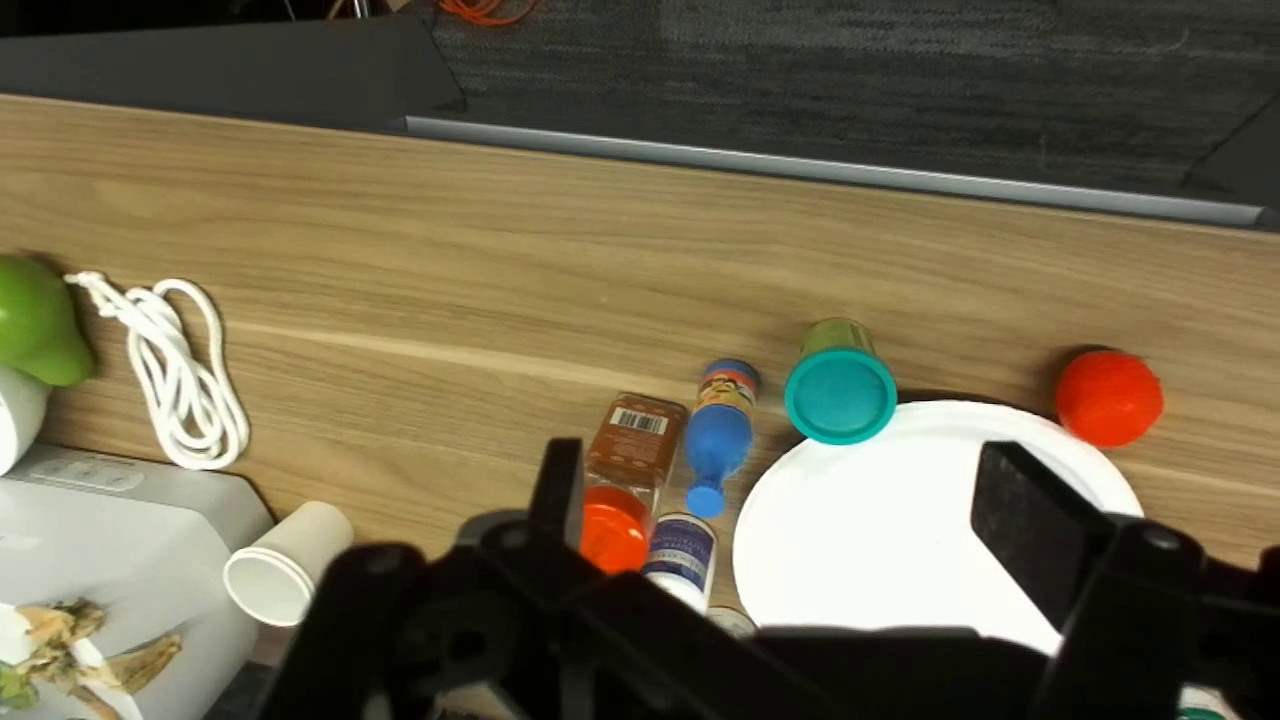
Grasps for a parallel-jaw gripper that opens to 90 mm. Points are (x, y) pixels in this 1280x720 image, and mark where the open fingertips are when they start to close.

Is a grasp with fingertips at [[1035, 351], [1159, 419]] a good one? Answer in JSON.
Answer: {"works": true}

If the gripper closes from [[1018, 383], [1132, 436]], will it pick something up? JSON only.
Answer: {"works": true}

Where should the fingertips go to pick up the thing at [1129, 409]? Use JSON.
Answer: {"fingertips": [[1033, 417], [1165, 349]]}

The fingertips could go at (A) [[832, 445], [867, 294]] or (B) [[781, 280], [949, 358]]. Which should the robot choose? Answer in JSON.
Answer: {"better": "A", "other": "slips"}

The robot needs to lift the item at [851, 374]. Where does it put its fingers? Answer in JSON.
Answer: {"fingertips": [[798, 299], [876, 441]]}

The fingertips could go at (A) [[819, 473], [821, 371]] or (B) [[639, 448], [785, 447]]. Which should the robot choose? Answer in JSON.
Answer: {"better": "B", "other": "misses"}

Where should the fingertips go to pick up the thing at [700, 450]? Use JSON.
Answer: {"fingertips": [[669, 442], [761, 465]]}

